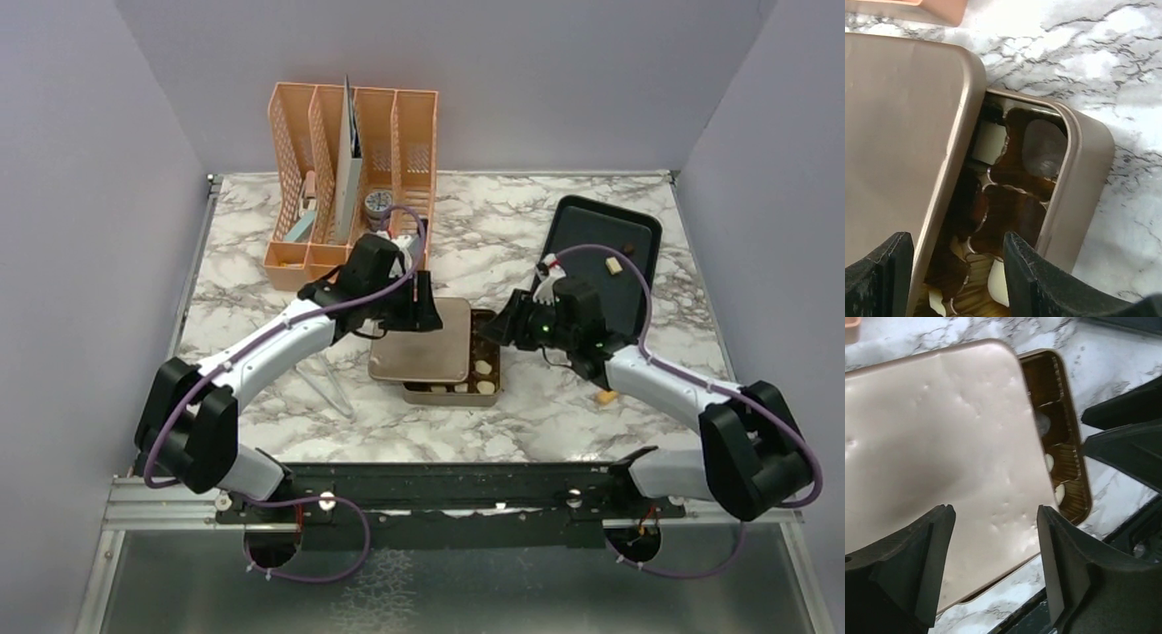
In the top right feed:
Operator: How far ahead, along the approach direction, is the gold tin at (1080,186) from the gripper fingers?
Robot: 28 millimetres
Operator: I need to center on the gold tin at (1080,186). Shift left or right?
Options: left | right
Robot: right
